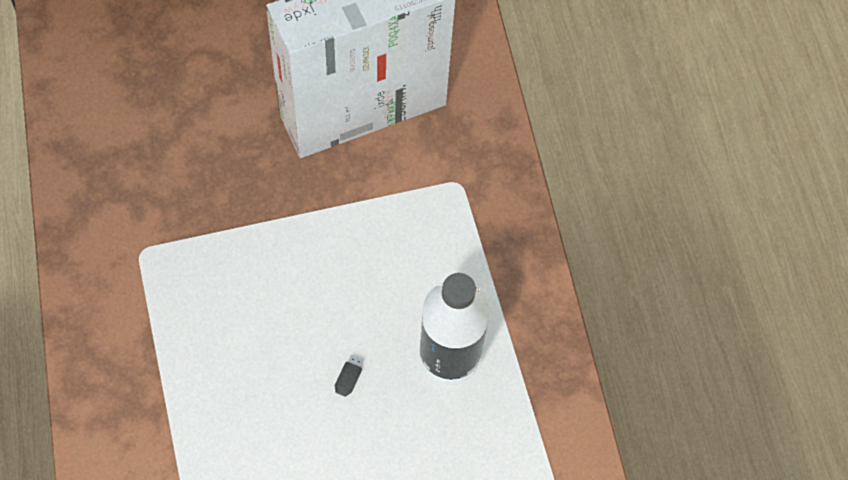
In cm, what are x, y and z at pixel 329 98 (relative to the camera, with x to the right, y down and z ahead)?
(-9.5, -14.2, 137.4)

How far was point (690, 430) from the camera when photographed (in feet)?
7.093

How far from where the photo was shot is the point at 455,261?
140.4 cm

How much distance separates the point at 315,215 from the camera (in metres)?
1.422

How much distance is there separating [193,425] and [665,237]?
3.904 ft

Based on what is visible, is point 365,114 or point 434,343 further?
point 365,114

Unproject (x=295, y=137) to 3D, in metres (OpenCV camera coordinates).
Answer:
(-0.134, -0.107, 1.428)

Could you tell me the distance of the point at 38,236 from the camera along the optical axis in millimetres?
1403

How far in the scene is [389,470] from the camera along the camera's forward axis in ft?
4.279

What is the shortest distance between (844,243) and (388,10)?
127.9cm

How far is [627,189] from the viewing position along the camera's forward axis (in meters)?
2.350

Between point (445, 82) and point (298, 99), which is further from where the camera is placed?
point (445, 82)

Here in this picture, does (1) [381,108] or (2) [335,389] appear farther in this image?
(1) [381,108]

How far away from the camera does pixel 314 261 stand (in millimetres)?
1399

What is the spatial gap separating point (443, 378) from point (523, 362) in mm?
86

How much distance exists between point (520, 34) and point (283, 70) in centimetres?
120.1

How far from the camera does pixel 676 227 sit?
2321 mm
